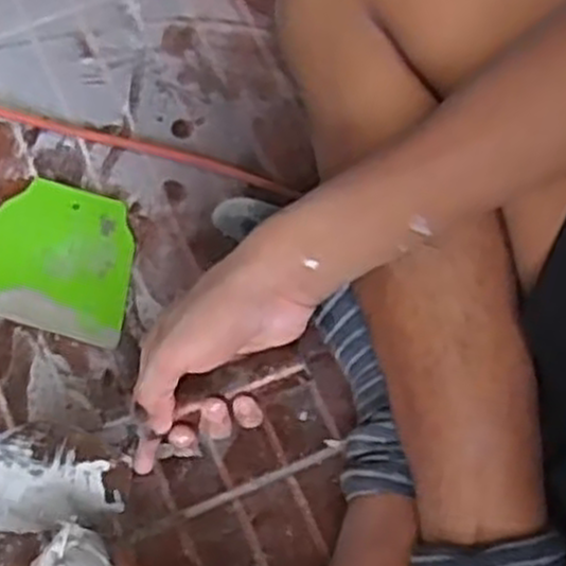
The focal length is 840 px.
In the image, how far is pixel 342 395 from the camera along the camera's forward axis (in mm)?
581

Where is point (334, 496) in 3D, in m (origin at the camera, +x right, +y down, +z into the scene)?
(0.035, 0.144, 0.552)

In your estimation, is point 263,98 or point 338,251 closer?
point 338,251

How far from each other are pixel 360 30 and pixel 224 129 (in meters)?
0.202

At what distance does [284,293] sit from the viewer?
17.93 inches

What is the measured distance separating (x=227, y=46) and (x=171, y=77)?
0.172ft

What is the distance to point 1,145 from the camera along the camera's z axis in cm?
64.9

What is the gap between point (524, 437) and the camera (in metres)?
0.464

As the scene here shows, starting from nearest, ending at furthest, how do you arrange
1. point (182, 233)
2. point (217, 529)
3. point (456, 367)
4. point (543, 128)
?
point (543, 128) → point (456, 367) → point (217, 529) → point (182, 233)

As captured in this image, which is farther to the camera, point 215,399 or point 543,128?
point 215,399

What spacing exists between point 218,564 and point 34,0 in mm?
466

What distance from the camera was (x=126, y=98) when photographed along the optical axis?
66.4cm

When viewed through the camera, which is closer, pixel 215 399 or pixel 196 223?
pixel 215 399

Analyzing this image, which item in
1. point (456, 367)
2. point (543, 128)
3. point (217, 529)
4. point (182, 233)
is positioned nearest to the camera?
point (543, 128)

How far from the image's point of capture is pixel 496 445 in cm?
45.6

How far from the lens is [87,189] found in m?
0.639

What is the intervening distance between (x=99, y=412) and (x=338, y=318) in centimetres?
17.8

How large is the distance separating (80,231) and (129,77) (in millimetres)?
134

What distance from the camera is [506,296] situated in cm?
47.7

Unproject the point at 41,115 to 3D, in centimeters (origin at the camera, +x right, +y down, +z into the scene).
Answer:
(-18.0, -12.2, 65.2)

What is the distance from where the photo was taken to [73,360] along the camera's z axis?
0.584 m

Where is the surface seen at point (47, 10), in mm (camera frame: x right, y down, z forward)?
(-186, -211, 700)

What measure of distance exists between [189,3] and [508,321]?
1.262 feet
